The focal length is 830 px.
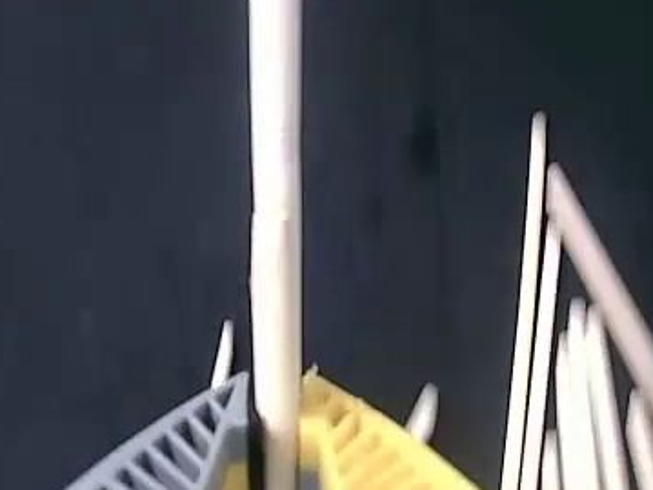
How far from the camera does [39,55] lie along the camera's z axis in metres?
0.453

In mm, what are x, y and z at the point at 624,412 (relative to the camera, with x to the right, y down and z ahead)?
(104, 58, 290)

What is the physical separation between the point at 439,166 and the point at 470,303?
63 millimetres

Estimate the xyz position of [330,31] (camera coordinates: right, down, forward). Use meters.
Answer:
(0.002, -0.101, 0.397)

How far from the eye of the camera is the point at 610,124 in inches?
13.16

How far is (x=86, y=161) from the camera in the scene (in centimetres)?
41.2

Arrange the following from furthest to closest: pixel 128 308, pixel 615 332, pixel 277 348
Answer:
pixel 128 308, pixel 615 332, pixel 277 348

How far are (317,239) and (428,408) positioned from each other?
88 mm

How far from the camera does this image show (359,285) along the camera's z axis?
0.340 m

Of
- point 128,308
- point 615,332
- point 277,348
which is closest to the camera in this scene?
point 277,348

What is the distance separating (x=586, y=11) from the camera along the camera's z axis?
0.358 meters

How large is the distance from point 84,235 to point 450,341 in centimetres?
18.5

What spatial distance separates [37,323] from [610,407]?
252 mm

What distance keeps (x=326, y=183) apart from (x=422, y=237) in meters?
0.052

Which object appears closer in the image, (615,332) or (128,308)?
(615,332)

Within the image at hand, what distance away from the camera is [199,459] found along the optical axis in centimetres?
10.8

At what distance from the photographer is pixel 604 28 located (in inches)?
13.87

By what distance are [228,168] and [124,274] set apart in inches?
2.69

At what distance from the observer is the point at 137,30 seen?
436 millimetres

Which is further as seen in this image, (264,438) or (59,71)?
(59,71)

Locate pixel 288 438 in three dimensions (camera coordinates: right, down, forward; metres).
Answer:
(-0.006, 0.029, 0.123)

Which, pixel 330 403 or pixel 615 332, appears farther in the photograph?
pixel 615 332

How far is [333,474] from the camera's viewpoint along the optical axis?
0.110m
